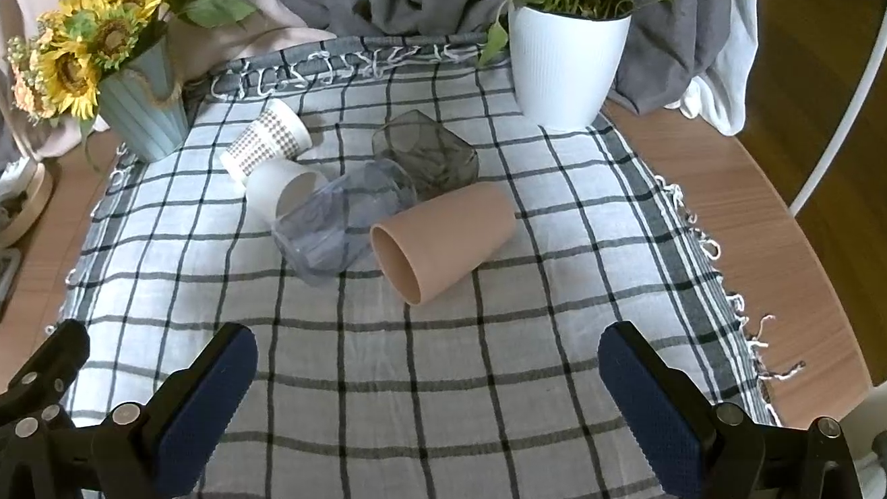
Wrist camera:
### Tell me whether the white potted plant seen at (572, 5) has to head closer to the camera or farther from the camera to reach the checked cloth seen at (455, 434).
Closer

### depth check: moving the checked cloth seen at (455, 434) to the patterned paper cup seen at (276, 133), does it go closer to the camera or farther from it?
Farther

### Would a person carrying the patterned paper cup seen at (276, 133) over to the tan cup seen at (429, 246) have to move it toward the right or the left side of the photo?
Right

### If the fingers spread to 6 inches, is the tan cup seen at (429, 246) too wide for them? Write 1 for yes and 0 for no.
0

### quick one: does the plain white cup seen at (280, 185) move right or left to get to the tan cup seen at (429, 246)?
Right

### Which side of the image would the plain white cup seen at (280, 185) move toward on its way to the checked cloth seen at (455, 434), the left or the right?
Right

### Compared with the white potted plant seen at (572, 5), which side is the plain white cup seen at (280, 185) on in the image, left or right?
Left

